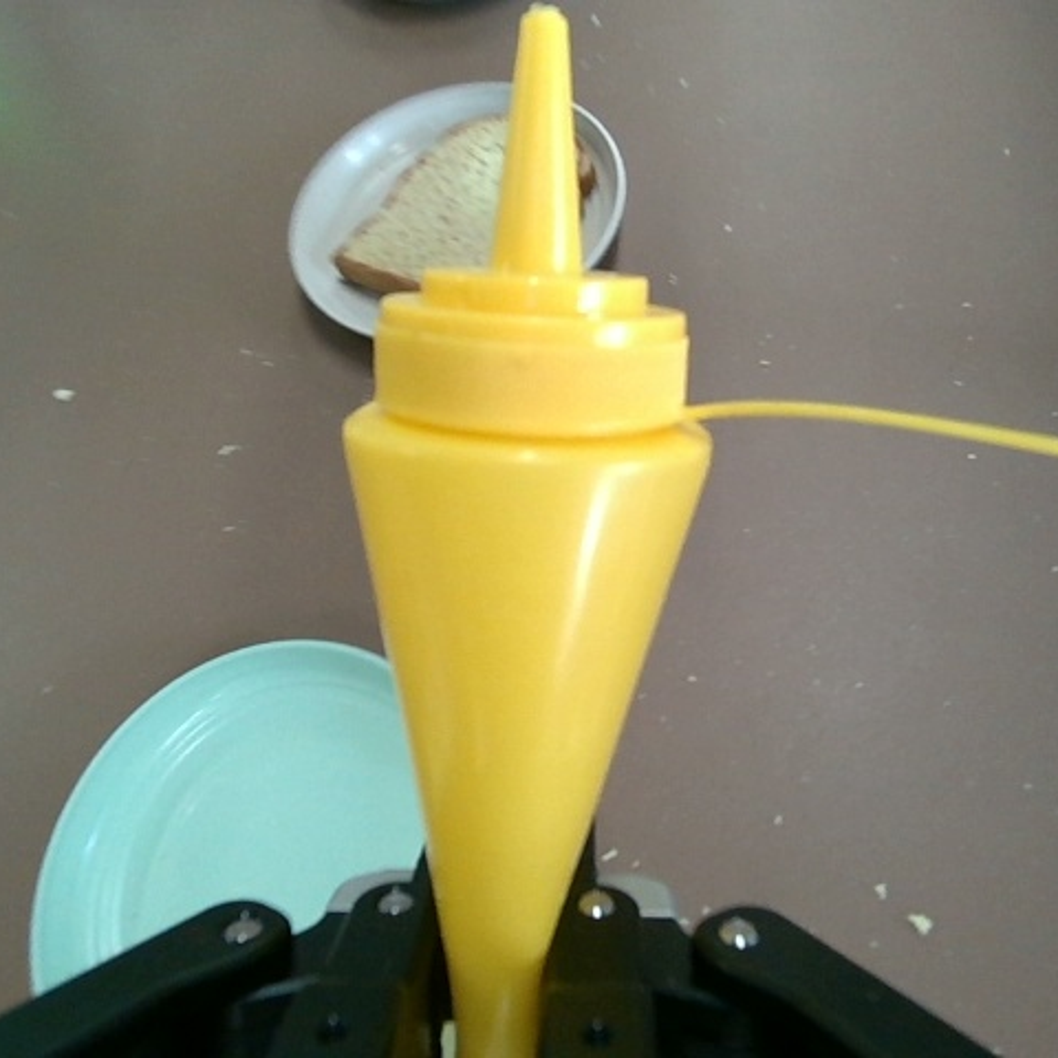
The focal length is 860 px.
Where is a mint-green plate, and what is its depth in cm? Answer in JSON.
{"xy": [256, 781], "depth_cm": 38.3}
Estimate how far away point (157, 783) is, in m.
0.386
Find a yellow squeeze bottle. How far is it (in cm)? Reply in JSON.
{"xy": [532, 461], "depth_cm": 7.9}
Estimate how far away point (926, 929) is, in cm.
32.2
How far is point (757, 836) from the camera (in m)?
0.346
